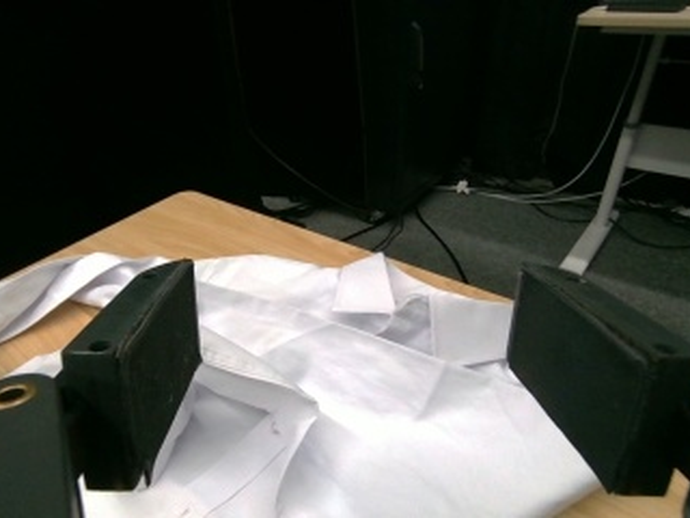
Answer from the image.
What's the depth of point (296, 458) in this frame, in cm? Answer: Approximately 32 cm.
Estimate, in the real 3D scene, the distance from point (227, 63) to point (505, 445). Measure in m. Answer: Somewhere around 1.40 m.
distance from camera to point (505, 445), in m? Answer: It's about 0.30 m away.
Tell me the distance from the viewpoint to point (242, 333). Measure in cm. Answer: About 36 cm.
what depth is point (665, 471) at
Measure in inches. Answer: Maybe 3 in.
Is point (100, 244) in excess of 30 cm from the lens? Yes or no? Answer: yes
